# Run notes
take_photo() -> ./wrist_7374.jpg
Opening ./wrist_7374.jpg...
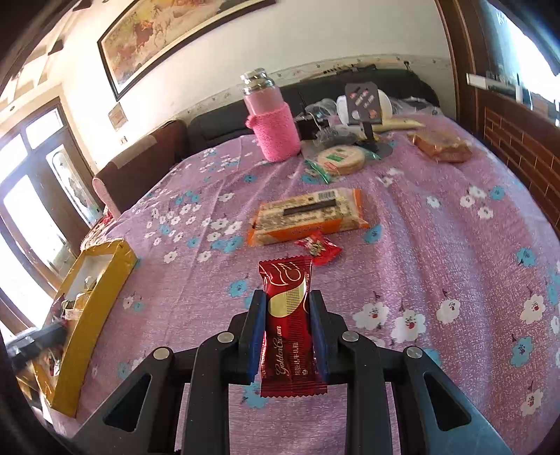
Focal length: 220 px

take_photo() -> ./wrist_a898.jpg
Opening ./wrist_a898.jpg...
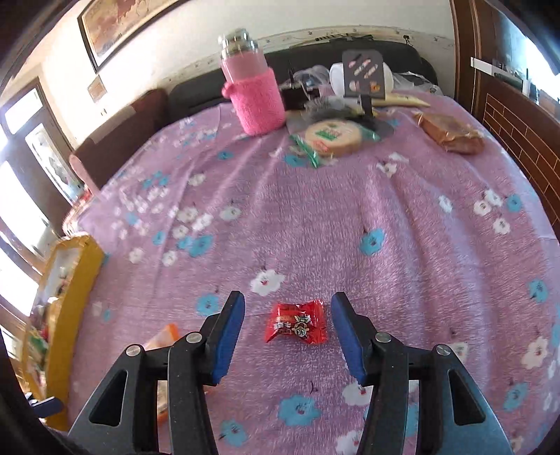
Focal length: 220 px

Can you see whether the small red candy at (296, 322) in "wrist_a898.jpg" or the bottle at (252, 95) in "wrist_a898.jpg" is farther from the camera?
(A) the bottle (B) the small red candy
A
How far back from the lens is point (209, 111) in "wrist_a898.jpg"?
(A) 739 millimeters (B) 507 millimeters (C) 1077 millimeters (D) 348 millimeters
B
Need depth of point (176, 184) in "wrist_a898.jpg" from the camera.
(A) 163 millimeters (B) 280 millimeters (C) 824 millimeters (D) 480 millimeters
B
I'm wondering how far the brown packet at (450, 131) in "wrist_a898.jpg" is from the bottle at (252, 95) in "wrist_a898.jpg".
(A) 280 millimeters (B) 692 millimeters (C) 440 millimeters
A
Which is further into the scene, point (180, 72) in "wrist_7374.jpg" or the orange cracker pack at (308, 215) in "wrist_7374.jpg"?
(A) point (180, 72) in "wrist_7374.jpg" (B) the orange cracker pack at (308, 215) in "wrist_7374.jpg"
A
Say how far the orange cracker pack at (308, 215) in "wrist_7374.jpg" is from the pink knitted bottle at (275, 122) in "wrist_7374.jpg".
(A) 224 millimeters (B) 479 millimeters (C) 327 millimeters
A
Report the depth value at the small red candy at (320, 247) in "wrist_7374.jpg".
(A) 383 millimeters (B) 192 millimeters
B
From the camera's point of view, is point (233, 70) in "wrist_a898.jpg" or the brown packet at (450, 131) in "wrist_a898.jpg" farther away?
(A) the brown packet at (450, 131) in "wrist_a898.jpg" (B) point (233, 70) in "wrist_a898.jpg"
B
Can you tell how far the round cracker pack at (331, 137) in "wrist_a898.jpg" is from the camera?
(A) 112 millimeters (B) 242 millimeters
B
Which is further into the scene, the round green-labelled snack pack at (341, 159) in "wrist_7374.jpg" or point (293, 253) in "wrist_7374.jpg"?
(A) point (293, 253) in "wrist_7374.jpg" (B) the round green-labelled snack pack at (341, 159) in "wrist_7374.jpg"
B
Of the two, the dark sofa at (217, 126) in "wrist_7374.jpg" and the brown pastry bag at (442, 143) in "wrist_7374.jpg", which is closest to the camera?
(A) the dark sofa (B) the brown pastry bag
B
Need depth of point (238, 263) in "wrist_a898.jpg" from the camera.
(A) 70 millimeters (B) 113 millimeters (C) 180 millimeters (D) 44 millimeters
C
